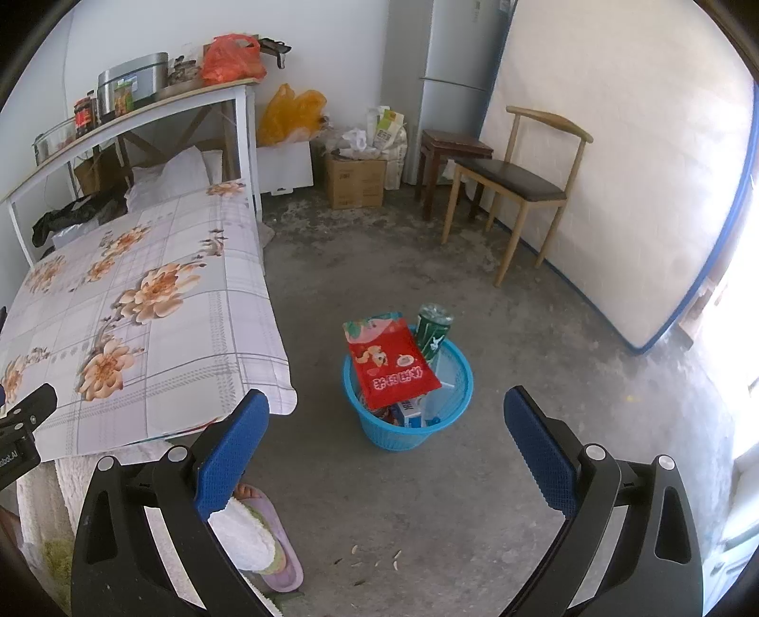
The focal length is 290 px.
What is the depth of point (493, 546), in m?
0.47
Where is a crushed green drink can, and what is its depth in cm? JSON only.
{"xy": [433, 330], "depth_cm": 57.0}
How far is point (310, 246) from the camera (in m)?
1.22
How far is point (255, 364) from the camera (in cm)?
24.5
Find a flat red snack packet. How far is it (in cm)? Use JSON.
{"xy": [394, 363], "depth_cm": 55.2}
